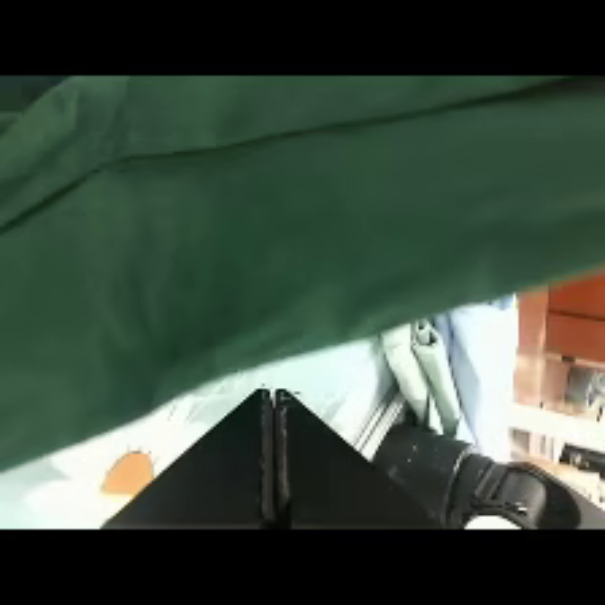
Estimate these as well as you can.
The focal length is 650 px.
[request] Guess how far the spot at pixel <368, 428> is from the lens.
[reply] 55.5 centimeters
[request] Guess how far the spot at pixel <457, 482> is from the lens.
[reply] 51.5 centimeters
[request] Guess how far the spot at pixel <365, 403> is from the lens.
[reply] 54.8 centimeters
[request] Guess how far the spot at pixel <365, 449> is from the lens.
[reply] 54.6 centimeters
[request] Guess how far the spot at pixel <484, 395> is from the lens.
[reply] 58.1 centimeters
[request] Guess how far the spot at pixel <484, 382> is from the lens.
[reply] 57.7 centimeters
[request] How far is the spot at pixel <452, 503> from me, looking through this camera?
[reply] 51.2 centimeters
